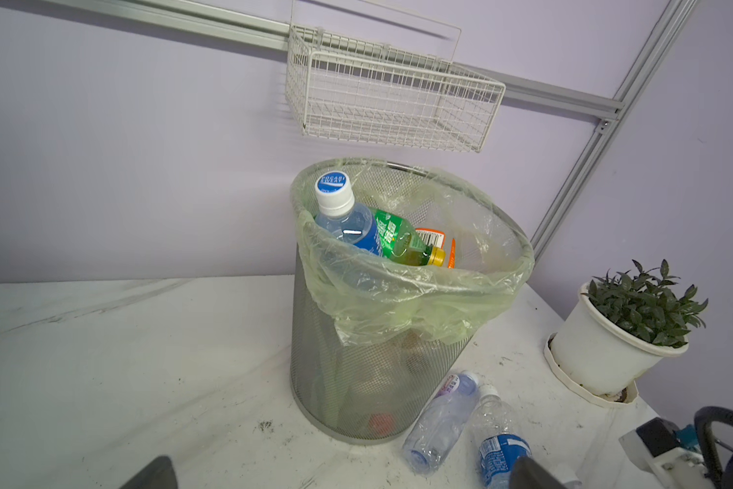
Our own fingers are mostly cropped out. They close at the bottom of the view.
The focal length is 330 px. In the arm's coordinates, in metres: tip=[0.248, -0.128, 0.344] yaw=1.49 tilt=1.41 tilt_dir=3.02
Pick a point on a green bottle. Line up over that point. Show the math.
Green bottle: at (404, 247)
Where the gripper would land: below the image
Error right in the image ≈ 0.091 m
Error up in the image ≈ 0.288 m
Image right, in the arm's axes = (cos(yaw), sin(yaw)) = (cos(1.49), sin(1.49)) = (0.081, 0.997)
Image up, in the arm's axes = (-sin(yaw), cos(yaw)) = (-0.997, 0.081)
Move = error right * image right + error up * image up = 0.091 * (0.081, 0.997) + 0.288 * (-0.997, 0.081) = (-0.280, 0.114) m
New position = tip + move = (0.248, -0.128) + (-0.280, 0.114) = (-0.032, -0.014) m
Distance to move = sqrt((-0.280)^2 + 0.114^2) = 0.302 m
Lined up already (within 0.02 m)? 0.302 >= 0.02, so no
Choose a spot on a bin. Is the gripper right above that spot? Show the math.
Bin: at (388, 320)
Where the gripper would land: below the image
Error right in the image ≈ 0.055 m
Error up in the image ≈ 0.160 m
Image right, in the arm's axes = (cos(yaw), sin(yaw)) = (cos(1.49), sin(1.49)) = (0.081, 0.997)
Image up, in the arm's axes = (-sin(yaw), cos(yaw)) = (-0.997, 0.081)
Move = error right * image right + error up * image up = 0.055 * (0.081, 0.997) + 0.160 * (-0.997, 0.081) = (-0.155, 0.068) m
New position = tip + move = (0.248, -0.128) + (-0.155, 0.068) = (0.093, -0.060) m
Distance to move = sqrt((-0.155)^2 + 0.068^2) = 0.169 m
Lined up (within 0.02 m)? 0.169 >= 0.02, so no
